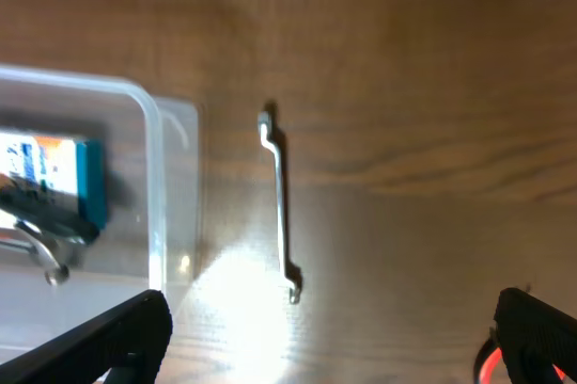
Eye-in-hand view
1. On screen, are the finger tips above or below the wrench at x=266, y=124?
Below.
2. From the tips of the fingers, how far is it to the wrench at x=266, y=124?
7.9in.
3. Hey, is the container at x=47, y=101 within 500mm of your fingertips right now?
Yes.
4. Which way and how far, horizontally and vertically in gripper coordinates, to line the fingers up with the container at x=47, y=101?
Left: 8.8in, then up: 0.9in.
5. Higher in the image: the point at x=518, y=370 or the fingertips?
The fingertips.
